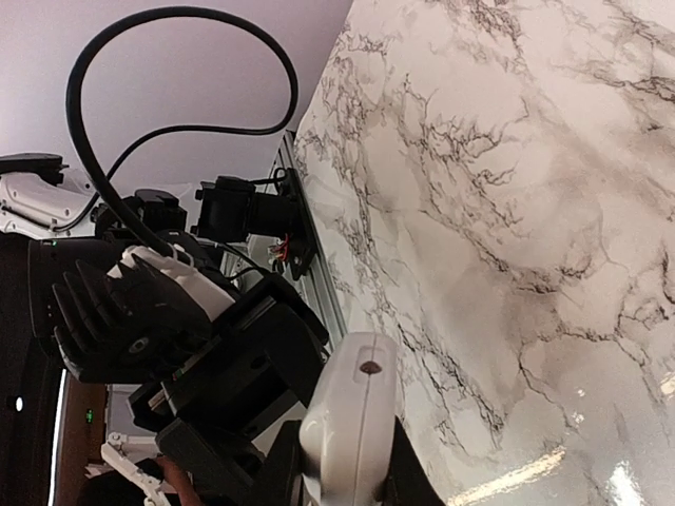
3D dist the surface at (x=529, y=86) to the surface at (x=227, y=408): 24.7 cm
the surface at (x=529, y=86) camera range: 18.7 cm
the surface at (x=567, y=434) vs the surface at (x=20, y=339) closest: the surface at (x=567, y=434)
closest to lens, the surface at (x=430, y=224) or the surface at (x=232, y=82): the surface at (x=430, y=224)
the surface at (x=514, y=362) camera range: 18.2 cm
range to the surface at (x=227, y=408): 15.3 cm
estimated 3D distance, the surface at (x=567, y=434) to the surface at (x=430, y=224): 17.5 cm
